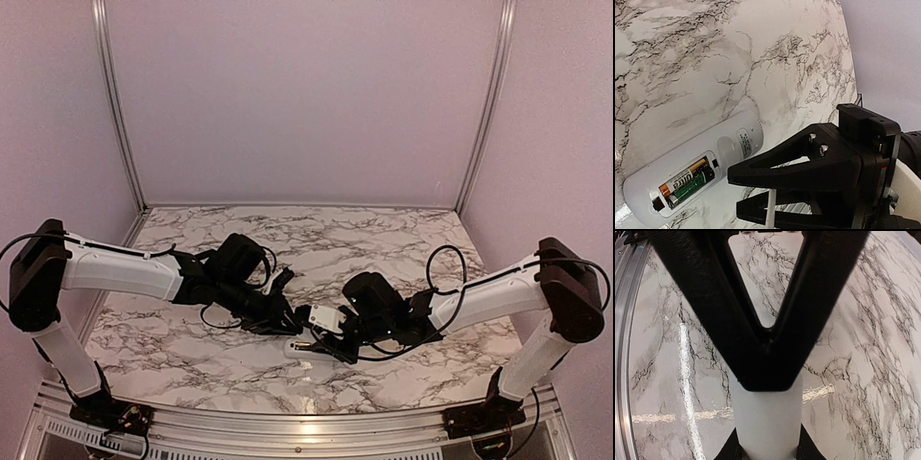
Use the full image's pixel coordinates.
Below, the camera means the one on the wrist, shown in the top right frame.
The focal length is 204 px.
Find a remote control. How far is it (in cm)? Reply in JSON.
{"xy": [644, 197], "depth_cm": 11.8}
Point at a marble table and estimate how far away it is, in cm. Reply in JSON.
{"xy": [680, 67], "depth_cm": 14.8}
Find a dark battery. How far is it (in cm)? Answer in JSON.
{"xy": [690, 186], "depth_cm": 14.6}
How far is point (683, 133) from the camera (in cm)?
15.9
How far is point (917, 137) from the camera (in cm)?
13.0
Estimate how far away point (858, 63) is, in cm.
52.5
